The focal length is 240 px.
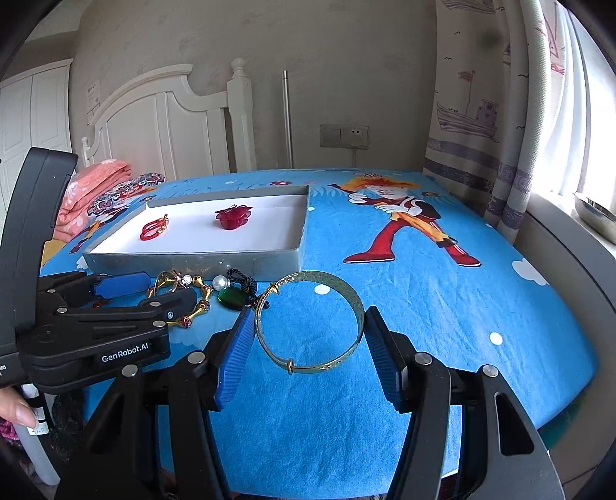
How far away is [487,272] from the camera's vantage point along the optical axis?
7.65 inches

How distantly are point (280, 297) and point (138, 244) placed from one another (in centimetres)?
23.6

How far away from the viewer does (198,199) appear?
339 mm

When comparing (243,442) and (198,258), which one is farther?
(198,258)

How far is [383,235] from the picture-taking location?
0.868 ft

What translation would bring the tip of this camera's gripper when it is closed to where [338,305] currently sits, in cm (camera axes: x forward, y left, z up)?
(4.7, -2.1, -0.2)

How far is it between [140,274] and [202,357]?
0.549 ft

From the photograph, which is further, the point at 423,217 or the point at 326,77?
the point at 326,77

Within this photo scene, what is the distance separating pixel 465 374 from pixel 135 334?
0.142 meters

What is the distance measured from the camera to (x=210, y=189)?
0.460m

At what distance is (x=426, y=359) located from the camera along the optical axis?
0.066m

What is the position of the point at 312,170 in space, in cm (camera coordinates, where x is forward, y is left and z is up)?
(54.5, -0.6, 20.0)

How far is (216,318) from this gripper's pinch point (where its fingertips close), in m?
0.082

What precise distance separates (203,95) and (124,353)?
1077 millimetres

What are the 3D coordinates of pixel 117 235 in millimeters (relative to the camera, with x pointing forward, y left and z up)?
(271, 290, 28)

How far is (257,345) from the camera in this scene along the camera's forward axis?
5.77 inches

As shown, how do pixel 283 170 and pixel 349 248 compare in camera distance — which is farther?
pixel 283 170

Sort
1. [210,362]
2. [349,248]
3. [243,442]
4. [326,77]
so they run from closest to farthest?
1. [210,362]
2. [243,442]
3. [349,248]
4. [326,77]

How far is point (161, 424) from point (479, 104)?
2.288 ft

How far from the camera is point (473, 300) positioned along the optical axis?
0.541 ft

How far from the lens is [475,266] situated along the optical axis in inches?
8.00

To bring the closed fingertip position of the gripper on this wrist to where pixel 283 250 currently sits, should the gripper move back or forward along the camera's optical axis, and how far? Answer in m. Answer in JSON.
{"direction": "forward", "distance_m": 0.055}

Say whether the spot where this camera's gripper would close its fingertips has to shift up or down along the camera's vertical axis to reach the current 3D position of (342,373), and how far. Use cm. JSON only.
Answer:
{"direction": "down", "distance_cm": 3.4}

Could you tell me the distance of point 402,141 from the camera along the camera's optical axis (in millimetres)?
729

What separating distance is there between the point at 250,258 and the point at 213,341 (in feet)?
0.368

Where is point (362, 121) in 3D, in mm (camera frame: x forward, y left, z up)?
(731, -185, 468)

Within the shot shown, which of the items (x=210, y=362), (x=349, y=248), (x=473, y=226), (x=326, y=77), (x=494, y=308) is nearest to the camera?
(x=210, y=362)
